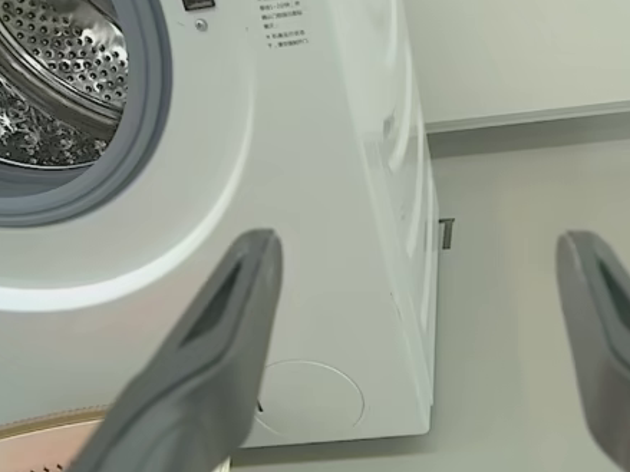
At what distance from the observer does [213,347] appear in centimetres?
8.3

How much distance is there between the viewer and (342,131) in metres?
0.487

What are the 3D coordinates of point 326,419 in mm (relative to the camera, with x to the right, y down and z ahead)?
(12, 166, 654)

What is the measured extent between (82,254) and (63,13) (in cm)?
37.6

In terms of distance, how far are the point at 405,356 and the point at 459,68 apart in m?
0.597

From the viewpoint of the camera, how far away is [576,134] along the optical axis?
1127 millimetres

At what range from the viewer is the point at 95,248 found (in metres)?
0.600

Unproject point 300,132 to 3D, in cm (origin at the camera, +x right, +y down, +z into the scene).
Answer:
(-0.9, -7.3, 49.3)

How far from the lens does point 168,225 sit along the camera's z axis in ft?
1.885

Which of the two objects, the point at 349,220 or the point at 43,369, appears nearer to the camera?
the point at 349,220

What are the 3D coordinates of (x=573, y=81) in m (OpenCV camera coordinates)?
(0.397, -0.238, 1.030)

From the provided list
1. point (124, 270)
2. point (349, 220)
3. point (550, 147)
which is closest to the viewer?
point (349, 220)

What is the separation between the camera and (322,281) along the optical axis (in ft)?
1.849

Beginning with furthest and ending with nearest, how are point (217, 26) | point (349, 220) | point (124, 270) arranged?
point (124, 270), point (349, 220), point (217, 26)

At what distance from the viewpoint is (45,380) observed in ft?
2.189

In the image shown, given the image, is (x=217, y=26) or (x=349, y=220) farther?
(x=349, y=220)

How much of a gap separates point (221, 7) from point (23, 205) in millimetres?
242

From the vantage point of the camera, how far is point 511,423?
0.674 meters

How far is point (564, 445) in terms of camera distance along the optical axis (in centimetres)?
63.6

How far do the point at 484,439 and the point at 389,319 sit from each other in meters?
0.180

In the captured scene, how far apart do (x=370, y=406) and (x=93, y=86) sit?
0.501 m

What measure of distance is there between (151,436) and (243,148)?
0.455 meters
